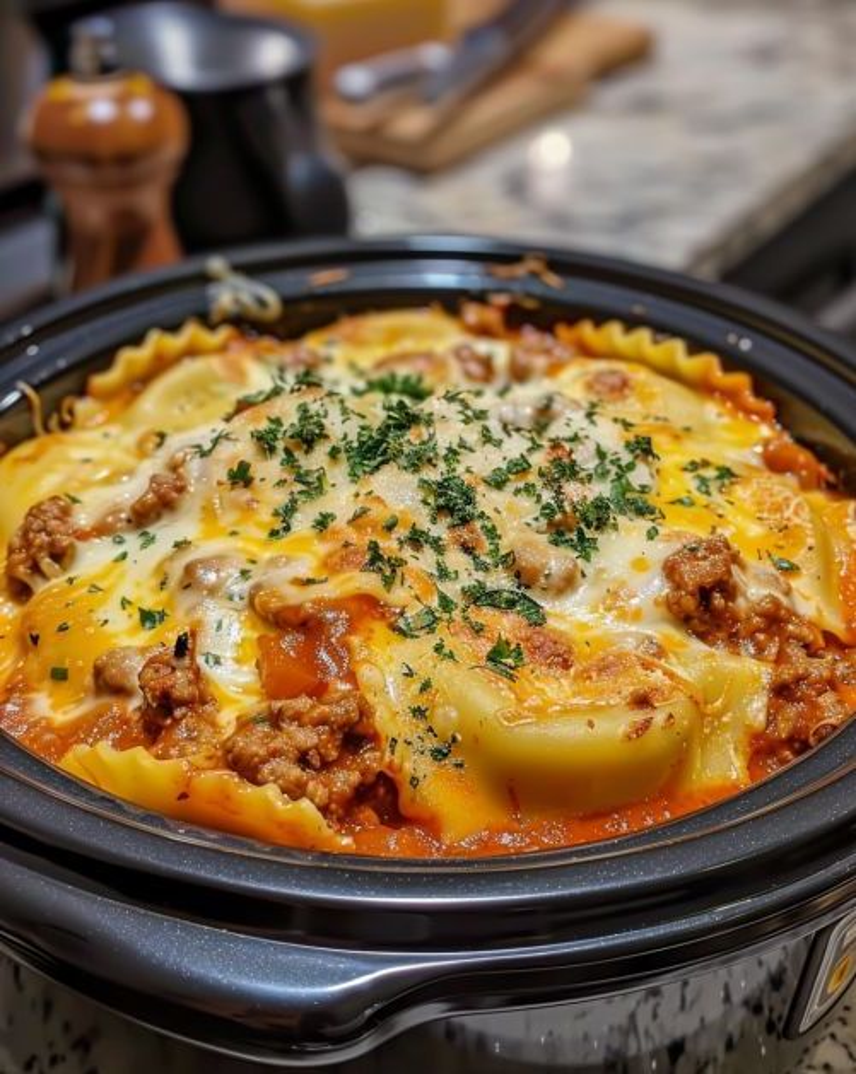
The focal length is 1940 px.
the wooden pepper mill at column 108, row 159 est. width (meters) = 0.07
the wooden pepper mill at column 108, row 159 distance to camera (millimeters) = 948
